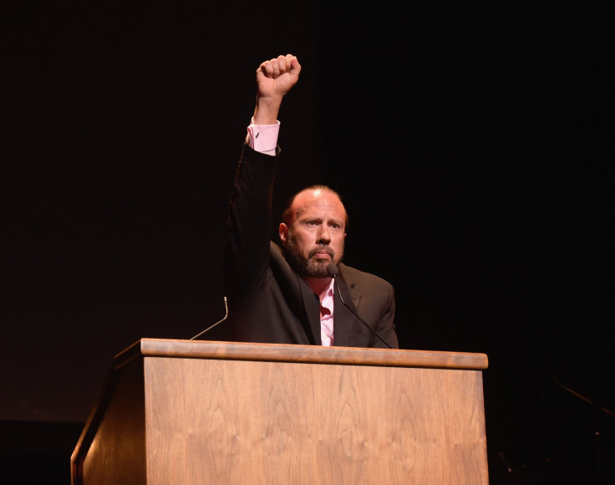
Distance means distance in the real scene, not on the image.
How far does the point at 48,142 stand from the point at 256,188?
2.84m

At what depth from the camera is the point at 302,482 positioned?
9.46 feet

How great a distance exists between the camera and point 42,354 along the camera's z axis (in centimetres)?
677

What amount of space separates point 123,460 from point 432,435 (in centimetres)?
61

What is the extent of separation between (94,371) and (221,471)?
13.7ft

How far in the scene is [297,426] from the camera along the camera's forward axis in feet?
9.61

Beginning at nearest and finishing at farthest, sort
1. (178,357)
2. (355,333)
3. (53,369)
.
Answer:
(178,357) < (355,333) < (53,369)

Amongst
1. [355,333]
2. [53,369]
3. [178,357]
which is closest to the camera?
[178,357]

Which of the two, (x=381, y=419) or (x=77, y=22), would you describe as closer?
(x=381, y=419)

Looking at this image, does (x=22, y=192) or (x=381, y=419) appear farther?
(x=22, y=192)

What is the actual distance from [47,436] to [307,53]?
266cm

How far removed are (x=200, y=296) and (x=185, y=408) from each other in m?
4.56

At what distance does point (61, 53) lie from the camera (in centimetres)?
717

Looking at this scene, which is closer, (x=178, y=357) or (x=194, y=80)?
(x=178, y=357)

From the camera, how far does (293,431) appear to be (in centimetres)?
292

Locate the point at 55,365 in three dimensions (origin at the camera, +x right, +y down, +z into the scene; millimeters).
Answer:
(-1076, 526, 6797)

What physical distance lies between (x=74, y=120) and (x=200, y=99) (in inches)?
29.3

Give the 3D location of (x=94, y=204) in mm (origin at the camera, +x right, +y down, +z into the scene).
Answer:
(-947, -169, 7086)

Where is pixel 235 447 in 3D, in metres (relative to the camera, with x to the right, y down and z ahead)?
(-0.13, 0.36, 2.82)

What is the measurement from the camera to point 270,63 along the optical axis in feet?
14.1

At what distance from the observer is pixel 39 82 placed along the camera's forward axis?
706 centimetres

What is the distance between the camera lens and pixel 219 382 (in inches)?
113

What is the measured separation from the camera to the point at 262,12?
8.01m
